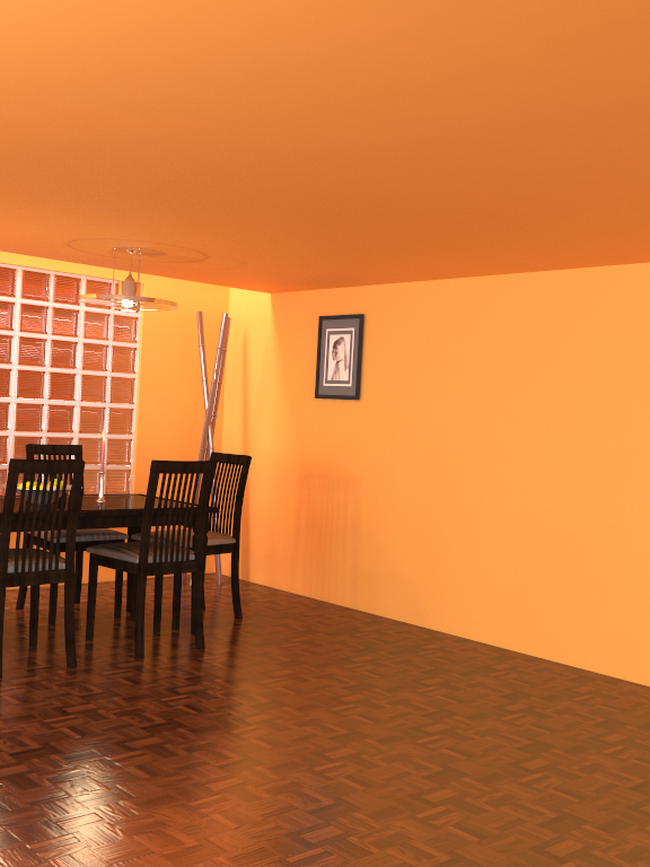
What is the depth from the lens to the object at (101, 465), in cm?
449.1
